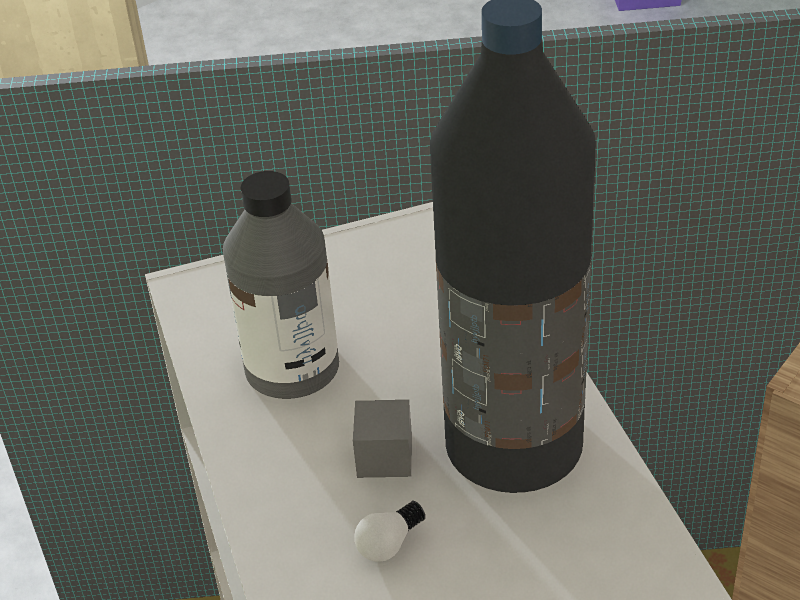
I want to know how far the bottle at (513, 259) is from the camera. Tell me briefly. 743 mm from the camera.
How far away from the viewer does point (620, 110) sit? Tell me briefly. Close to 1473 mm.
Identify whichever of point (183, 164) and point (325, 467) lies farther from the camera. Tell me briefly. Point (183, 164) is further.
